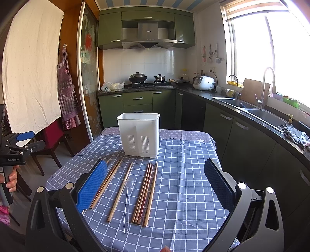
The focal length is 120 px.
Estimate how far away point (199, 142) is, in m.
0.528
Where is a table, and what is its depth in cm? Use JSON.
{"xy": [190, 174], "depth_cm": 35.5}
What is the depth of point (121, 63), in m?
2.015
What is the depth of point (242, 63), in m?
1.068
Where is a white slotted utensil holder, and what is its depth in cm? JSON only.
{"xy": [139, 134], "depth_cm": 40.3}
